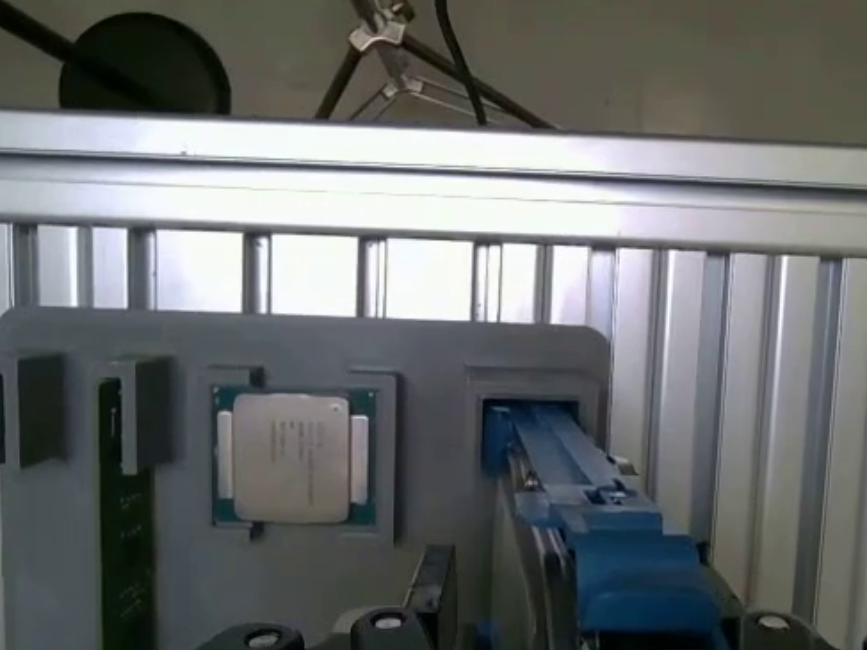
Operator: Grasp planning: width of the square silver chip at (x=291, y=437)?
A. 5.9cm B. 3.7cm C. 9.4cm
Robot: B. 3.7cm
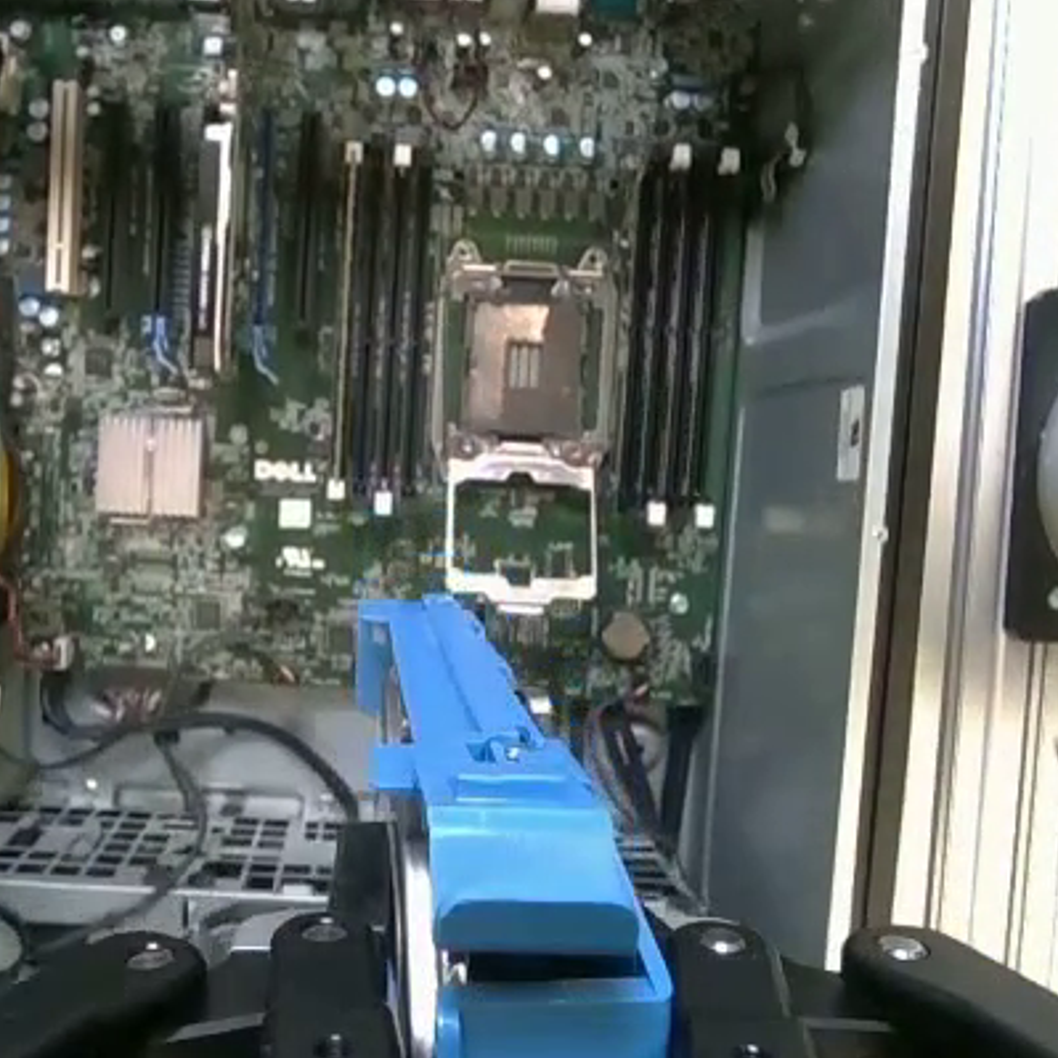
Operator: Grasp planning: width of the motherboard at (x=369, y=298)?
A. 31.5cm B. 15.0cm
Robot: A. 31.5cm
